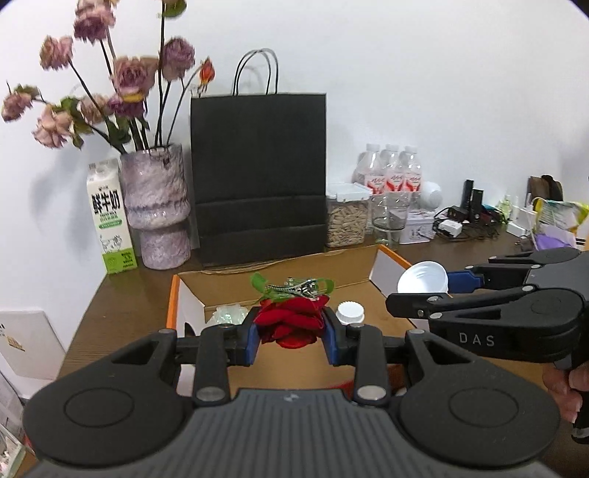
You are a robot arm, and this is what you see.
- Checking: how far is the spot at (366, 189) from the spot at (365, 68) (metres)? Tell me briefly.
- Straight line: 0.310 metres.
- What's the camera depth reading for the spot at (344, 200) (metres)? Tell me briefly.
- Approximately 0.554 metres.
- Check which of the spot at (365, 68) and the spot at (502, 191) is farther from the camera. Tell me briefly.
- The spot at (502, 191) is the more distant one.
- how much deeper in the frame is the spot at (390, 201) than the spot at (232, 68)
Give it in metres. Tell me briefly.
- About 0.137 metres.
- What's the distance from my viewpoint to the spot at (366, 189) (metres)? Tell me briefly.
- It's about 0.595 metres away.
- Tell me how far into the scene the spot at (385, 137) sits, measured from the camera. Give it in metres. Tell me briefly.
- The camera is 0.642 metres from the spot at (385, 137).
- Can you estimate how far the spot at (502, 191) is from the spot at (232, 68) (metres)? Tell me briefly.
- Close to 1.031 metres.
